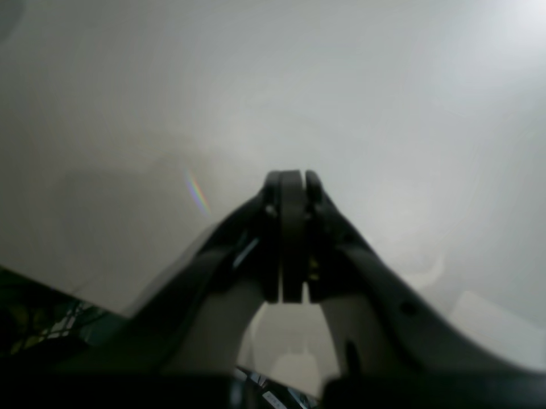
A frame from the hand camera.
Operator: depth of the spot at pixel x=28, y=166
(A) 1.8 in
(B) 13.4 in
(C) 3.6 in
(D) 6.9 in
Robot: (D) 6.9 in
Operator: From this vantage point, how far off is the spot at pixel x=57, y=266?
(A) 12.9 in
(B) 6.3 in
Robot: (B) 6.3 in
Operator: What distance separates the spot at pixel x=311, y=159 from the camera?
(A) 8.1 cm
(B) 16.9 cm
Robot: (B) 16.9 cm
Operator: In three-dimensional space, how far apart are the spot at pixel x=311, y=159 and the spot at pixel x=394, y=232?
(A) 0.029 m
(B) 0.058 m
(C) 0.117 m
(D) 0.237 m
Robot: (B) 0.058 m
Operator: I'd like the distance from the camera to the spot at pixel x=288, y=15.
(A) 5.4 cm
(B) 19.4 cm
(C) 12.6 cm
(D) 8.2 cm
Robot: (B) 19.4 cm
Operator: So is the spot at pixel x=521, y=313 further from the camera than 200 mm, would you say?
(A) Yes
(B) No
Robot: (B) No
